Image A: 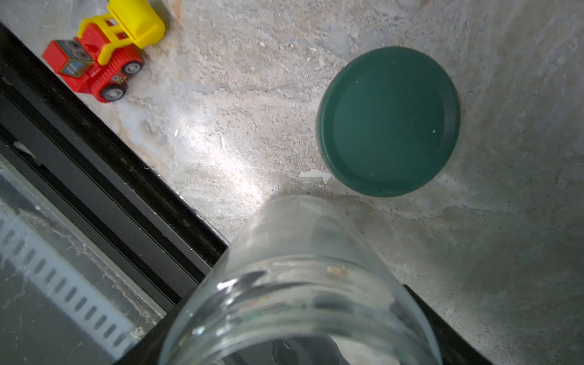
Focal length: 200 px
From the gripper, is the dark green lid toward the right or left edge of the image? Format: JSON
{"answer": "right"}
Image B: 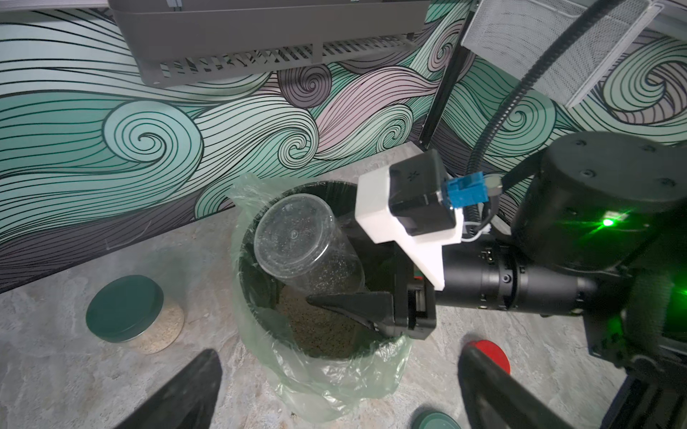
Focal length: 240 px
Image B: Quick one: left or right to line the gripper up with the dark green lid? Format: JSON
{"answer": "left"}
